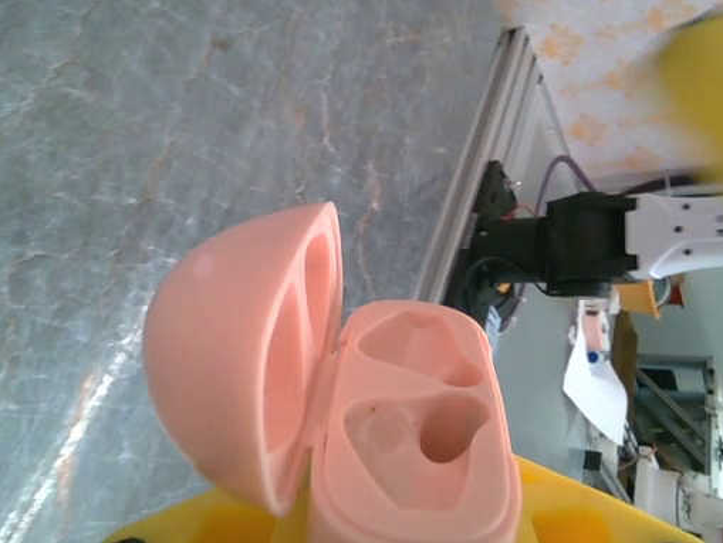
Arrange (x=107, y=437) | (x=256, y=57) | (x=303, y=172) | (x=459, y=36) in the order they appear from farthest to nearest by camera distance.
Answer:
(x=459, y=36) > (x=303, y=172) > (x=256, y=57) > (x=107, y=437)

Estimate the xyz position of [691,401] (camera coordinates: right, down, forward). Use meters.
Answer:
(1.911, 0.753, 3.120)

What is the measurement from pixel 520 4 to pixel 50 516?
671 millimetres

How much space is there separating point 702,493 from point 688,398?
102.50 inches

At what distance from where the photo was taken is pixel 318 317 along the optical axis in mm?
77

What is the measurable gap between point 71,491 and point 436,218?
33.9cm

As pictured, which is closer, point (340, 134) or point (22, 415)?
point (22, 415)

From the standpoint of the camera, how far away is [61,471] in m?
0.227

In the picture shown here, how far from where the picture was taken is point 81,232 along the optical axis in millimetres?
236

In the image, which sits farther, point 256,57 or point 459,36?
point 459,36

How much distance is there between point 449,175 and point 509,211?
0.121 metres

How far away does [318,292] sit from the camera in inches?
3.05

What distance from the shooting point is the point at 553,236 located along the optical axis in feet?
1.522

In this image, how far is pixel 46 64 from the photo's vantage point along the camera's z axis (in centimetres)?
22.7

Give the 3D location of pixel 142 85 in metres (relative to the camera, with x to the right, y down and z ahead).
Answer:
(-0.100, -0.085, 0.260)

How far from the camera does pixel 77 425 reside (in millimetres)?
232

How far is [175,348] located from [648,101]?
780 millimetres

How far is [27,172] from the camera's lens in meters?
0.220

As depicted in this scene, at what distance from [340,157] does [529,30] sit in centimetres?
42.9

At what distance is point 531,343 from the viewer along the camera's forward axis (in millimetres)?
663

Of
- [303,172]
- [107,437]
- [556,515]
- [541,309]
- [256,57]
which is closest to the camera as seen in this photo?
[556,515]

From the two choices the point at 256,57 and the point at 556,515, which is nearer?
the point at 556,515

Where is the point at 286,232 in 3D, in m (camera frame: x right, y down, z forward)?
(-0.009, -0.005, 0.067)
